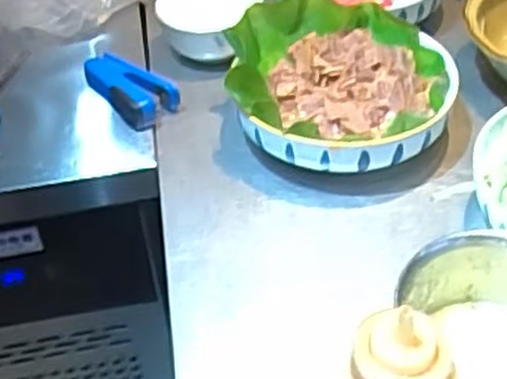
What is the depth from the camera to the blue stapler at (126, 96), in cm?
88.5
